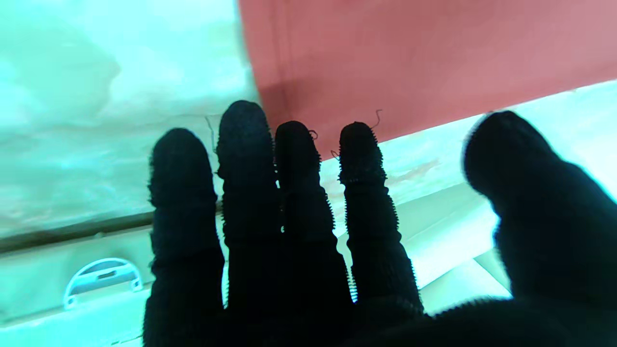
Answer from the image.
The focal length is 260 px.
[request] The spot at pixel column 453, row 86 farther than the spot at pixel column 443, row 31 by?
A) 2.3 inches B) 4.3 inches
[reply] A)
[request] hey which is further back, the spot at pixel column 64, row 176 or the spot at pixel column 395, row 159
A) the spot at pixel column 395, row 159 B) the spot at pixel column 64, row 176
[reply] A)
[request] Is the spot at pixel column 502, row 71 more remote from the camera than the spot at pixel column 201, row 122?
A) No B) Yes
[reply] B)
[request] Let me know the depth of the spot at pixel column 390, row 116.
A) 13.2 inches B) 9.0 inches
[reply] B)
[request] If you stretched a string from the spot at pixel column 502, row 71 straight to the spot at pixel column 201, row 122, how long would it be?
A) 5.5 inches B) 10.0 inches
[reply] B)
